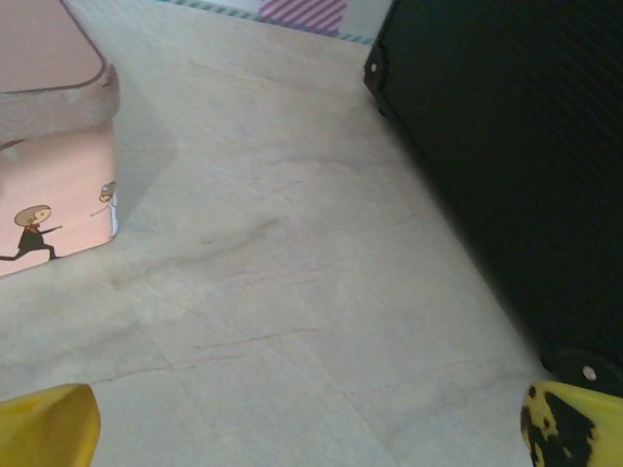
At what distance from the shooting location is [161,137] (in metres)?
0.26

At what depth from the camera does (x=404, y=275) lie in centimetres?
24.8

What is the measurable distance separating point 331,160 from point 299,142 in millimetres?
26

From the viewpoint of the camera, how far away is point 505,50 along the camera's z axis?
233mm

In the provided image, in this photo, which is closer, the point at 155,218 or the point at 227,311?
the point at 227,311

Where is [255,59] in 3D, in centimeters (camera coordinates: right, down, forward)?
(-4.6, -14.4, 35.4)

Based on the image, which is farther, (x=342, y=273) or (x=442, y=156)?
(x=442, y=156)

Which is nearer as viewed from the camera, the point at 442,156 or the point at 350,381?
the point at 350,381

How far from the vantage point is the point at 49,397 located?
0.267ft

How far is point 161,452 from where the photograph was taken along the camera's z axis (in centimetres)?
15.2

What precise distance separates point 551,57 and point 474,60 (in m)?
0.05

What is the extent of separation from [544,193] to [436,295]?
7.8 cm

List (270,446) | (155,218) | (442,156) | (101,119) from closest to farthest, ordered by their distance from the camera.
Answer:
(101,119), (270,446), (155,218), (442,156)

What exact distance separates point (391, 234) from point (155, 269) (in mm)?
141

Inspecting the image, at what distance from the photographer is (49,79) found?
0.444ft

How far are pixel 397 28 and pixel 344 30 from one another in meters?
0.17

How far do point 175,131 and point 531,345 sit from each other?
0.25m

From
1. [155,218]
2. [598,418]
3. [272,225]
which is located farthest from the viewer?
[272,225]

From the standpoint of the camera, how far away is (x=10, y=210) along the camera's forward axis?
15.1 cm

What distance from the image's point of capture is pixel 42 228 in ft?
0.55

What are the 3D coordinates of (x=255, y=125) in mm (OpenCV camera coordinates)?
(-39, -75, 295)

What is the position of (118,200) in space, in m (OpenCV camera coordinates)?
(-0.100, -0.017, 0.218)

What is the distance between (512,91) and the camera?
0.758ft
